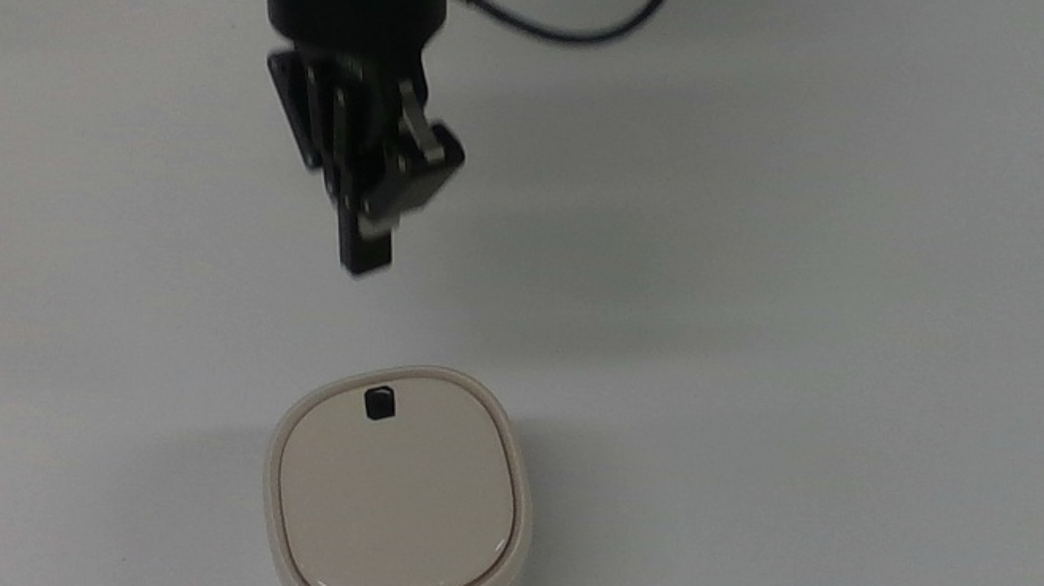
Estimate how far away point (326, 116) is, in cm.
62.1
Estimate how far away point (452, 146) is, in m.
0.59
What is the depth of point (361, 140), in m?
0.61
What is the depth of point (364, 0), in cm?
55.6
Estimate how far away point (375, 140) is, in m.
0.60
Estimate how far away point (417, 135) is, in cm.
58.2
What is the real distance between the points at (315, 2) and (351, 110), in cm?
5.6
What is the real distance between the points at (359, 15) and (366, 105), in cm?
4.7
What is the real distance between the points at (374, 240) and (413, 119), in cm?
8.3
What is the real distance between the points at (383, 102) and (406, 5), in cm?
4.2
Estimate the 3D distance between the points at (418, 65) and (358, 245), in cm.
10.7
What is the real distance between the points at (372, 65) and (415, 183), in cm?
5.2
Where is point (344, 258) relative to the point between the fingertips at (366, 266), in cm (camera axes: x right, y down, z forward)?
-0.9, -0.4, -1.0
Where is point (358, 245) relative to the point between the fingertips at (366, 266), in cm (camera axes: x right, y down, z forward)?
-0.1, -1.0, -1.8
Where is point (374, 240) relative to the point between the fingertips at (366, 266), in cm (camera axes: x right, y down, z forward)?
0.7, -1.2, -2.3
